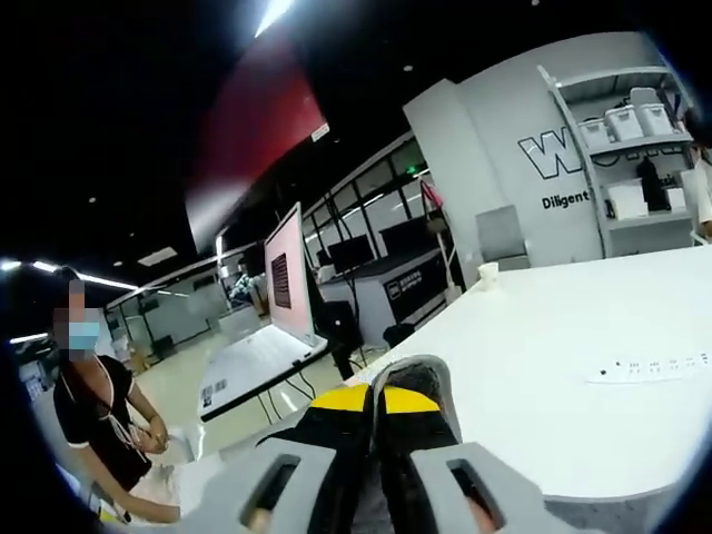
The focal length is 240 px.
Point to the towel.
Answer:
[415,383]

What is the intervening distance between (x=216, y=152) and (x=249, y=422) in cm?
210.0

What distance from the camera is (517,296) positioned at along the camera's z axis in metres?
0.579

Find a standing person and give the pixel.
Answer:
(100, 411)

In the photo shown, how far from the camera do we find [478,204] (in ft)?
6.991

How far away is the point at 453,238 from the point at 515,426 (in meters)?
2.481

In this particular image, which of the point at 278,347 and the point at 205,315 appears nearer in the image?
the point at 278,347

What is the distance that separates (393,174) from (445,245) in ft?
5.809

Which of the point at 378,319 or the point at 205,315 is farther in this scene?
the point at 205,315

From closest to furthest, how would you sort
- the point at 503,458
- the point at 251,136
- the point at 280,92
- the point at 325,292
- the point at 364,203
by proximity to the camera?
the point at 503,458
the point at 280,92
the point at 251,136
the point at 325,292
the point at 364,203

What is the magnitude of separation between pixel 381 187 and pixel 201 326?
16.005ft

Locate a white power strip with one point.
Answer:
[651, 365]

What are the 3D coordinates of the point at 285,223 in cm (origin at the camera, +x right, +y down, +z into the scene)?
(-16.7, -11.0, 44.1)

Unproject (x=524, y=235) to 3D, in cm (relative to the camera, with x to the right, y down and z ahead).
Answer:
(163.5, -45.1, 205.9)

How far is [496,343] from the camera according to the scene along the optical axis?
0.416 meters

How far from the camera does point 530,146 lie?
5.423 feet

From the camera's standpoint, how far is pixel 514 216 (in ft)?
5.926

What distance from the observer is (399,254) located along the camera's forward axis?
3288 mm

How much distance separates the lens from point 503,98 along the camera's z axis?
1599 mm

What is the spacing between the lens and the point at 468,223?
2.285m
